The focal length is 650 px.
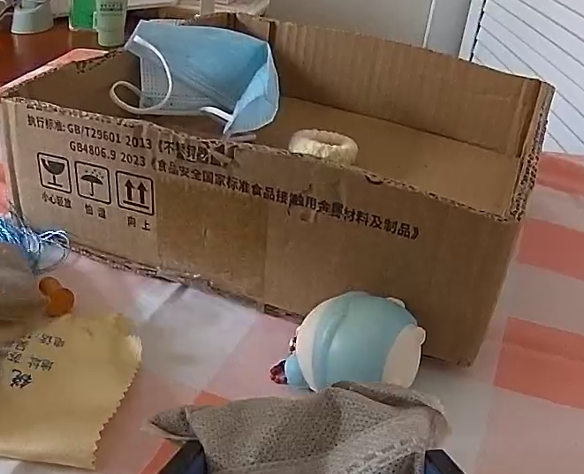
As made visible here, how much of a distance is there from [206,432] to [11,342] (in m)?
0.159

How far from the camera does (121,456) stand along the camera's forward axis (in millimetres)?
226

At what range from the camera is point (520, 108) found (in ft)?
1.472

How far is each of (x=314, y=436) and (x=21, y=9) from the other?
871mm

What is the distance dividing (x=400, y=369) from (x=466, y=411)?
1.71 inches

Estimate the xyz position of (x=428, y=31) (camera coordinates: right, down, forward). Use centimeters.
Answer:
(22.8, -35.6, 107.6)

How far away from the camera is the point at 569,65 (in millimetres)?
703

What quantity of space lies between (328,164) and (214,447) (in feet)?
0.474

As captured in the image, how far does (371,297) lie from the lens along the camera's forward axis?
0.252 meters

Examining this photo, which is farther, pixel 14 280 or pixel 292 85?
pixel 292 85

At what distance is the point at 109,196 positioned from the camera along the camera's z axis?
0.301 metres

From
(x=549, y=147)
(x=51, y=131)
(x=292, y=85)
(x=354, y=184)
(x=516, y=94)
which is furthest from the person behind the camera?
(x=549, y=147)

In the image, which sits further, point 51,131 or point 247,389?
point 51,131

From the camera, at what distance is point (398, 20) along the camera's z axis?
1.077m

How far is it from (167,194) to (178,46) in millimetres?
150

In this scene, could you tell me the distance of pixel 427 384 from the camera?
0.271 meters

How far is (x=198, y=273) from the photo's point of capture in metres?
0.303

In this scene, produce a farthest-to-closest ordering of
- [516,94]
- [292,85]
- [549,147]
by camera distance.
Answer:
[549,147]
[292,85]
[516,94]

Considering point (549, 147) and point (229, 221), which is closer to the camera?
point (229, 221)

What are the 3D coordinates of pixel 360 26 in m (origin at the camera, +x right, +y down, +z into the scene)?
(0.113, -0.363, 1.085)

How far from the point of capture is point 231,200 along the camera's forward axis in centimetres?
27.6

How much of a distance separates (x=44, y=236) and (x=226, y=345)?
122mm

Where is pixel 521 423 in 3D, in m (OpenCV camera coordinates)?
(0.095, 0.076, 0.254)
